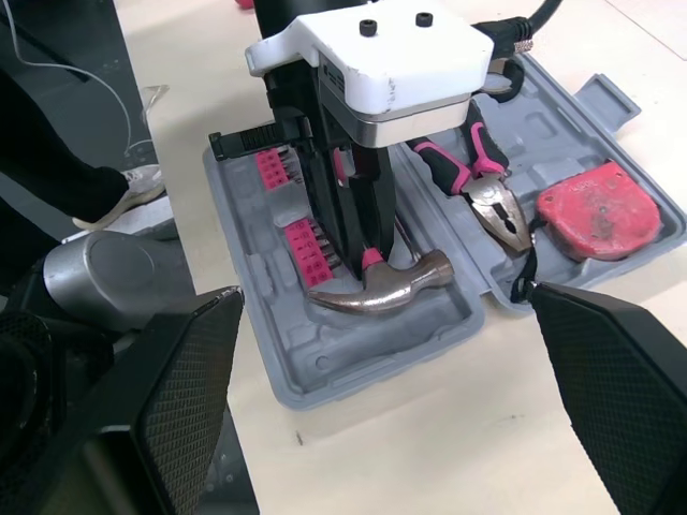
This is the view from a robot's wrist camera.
Input: Which has more distance from the camera: the surface at (370, 456) or the surface at (191, 229)?
Output: The surface at (191, 229) is further away.
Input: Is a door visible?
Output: Nope.
Input: Given 500 mm, is the surface at (422, 334) nearer the camera than that?
Output: Yep.
